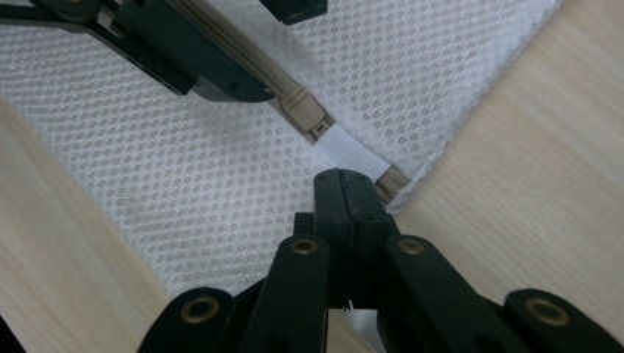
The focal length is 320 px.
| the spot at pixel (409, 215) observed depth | 11.2 centimetres |
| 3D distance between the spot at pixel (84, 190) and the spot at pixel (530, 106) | 17.0 centimetres |
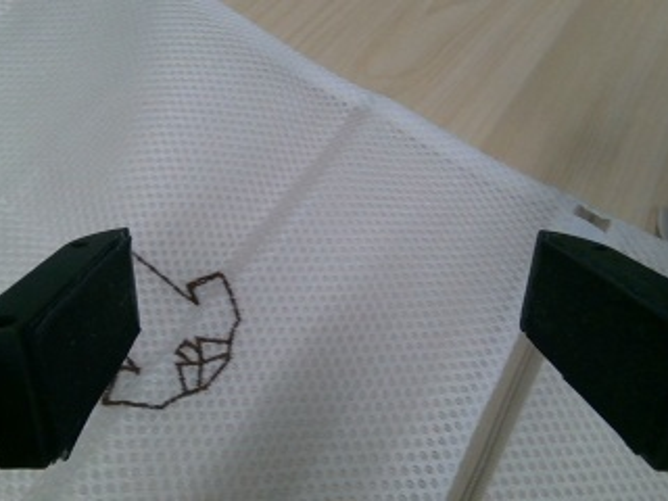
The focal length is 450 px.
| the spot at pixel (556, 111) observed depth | 25.4 centimetres |
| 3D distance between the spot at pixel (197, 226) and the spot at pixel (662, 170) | 23.5 centimetres |
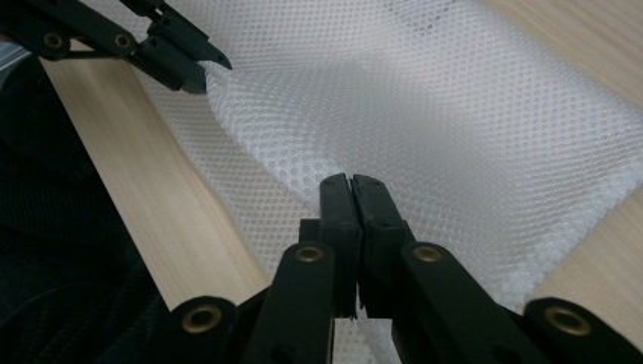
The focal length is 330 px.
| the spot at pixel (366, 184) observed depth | 8.9 centimetres |
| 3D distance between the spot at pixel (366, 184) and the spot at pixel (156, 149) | 16.3 centimetres |
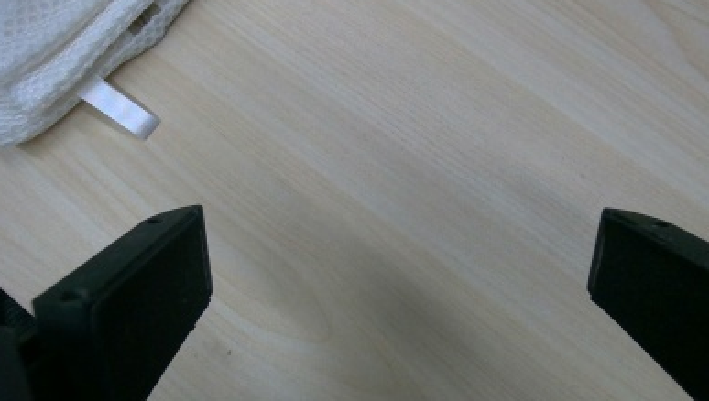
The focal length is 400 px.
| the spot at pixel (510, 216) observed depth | 15.4 centimetres |
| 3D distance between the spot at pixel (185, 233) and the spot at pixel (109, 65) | 11.9 centimetres |
